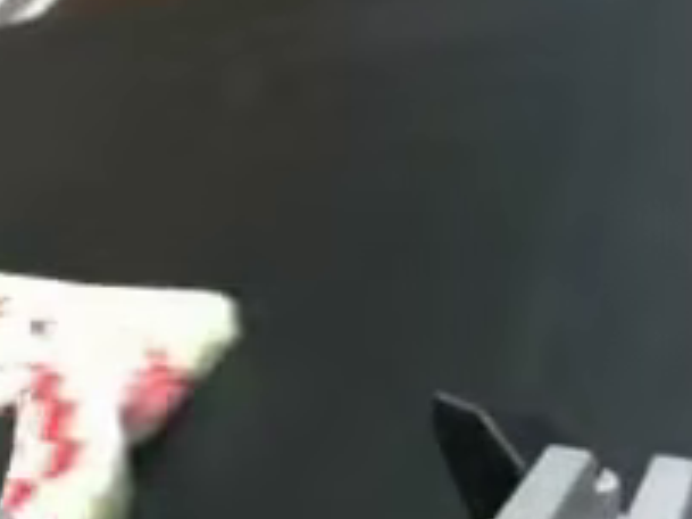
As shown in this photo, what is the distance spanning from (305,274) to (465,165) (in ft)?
0.232

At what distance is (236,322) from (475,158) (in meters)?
0.105

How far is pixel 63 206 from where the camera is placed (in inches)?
19.77

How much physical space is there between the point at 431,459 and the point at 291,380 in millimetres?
61

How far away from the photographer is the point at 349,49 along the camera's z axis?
1.697ft

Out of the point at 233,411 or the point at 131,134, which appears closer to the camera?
the point at 233,411

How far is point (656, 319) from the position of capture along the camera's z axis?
33.0 cm

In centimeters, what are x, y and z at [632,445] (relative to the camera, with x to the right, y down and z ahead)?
(7.0, 4.5, 29.9)

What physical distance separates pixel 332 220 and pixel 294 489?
0.124 metres

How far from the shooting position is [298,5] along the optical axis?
0.574 metres

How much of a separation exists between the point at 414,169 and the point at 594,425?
14.6 centimetres

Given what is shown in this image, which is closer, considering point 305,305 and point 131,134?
point 305,305

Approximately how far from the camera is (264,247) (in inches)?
16.61

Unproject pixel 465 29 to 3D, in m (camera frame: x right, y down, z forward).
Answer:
(0.050, -0.100, 0.491)

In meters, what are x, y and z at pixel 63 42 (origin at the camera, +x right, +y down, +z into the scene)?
(-0.171, -0.131, 0.655)

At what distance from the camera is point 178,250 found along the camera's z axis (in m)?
0.441

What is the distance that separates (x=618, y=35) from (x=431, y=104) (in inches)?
2.94

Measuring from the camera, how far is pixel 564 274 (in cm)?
35.5

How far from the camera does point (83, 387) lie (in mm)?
340

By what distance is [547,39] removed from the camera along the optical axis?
46.1 cm
